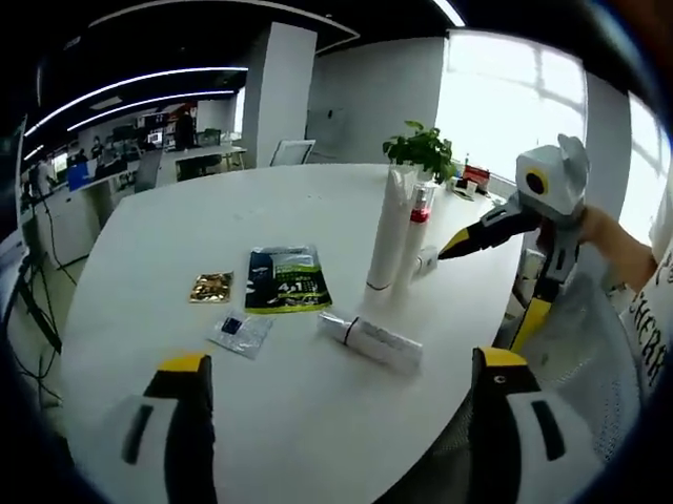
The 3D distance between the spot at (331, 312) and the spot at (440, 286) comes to 21 cm.
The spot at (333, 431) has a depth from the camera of 15 cm.
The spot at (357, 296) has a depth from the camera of 31 cm.
